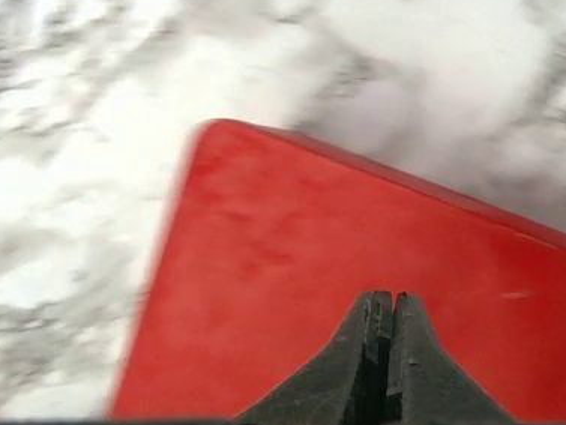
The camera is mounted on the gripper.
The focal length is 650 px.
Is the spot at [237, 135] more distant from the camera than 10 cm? yes
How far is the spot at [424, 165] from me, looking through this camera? 28.0 cm
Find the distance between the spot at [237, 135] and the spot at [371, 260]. 6.6 cm
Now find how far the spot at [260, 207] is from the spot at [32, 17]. 18.9 cm
